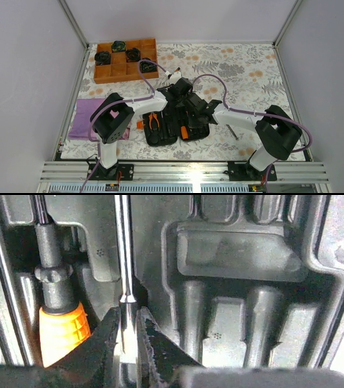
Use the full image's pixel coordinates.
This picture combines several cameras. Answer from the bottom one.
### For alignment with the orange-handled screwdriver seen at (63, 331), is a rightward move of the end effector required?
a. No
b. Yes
a.

